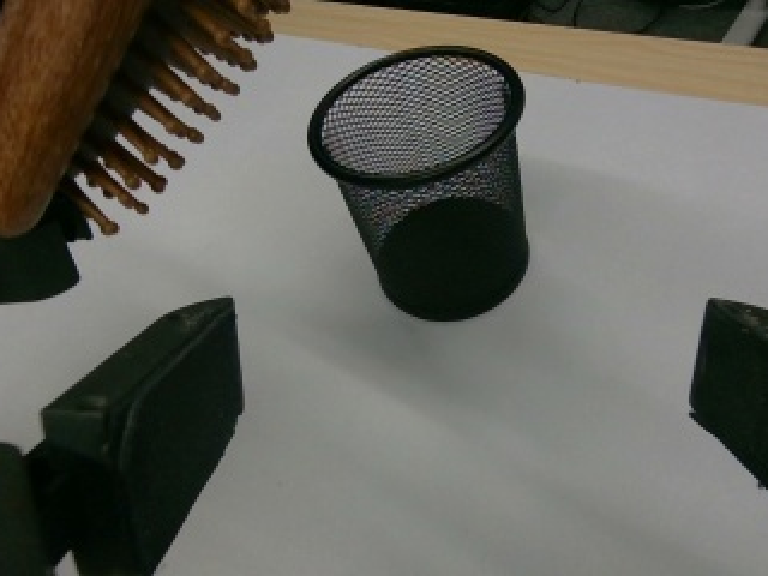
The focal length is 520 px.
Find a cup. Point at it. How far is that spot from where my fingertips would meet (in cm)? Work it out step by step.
Where the fingertips would meet: pixel (460, 317), depth ≈ 11.2 cm
Cup: pixel (428, 181), depth ≈ 18.9 cm
Forward = object depth - fingertip depth = 18.9 - 11.2 = 7.7 cm
Right of the fingertips ≈ -0.5 cm
Down from the fingertips ≈ -4.5 cm
Distance = √(forward² + right² + down²) = √(7.7² + (-0.5)² + (-4.5)²) = 8.9 cm
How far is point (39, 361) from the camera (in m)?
0.310
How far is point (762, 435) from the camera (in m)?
0.077
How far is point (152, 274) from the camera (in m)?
0.333
